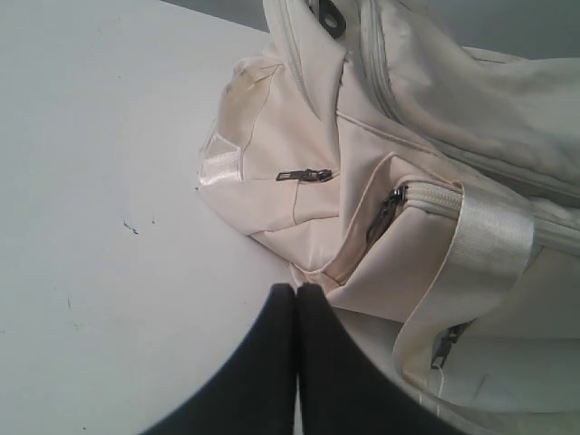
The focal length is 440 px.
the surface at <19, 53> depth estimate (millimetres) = 427
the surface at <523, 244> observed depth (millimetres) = 210
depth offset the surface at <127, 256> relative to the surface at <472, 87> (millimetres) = -81
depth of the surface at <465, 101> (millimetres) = 327
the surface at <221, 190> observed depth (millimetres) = 344
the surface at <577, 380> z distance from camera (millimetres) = 329
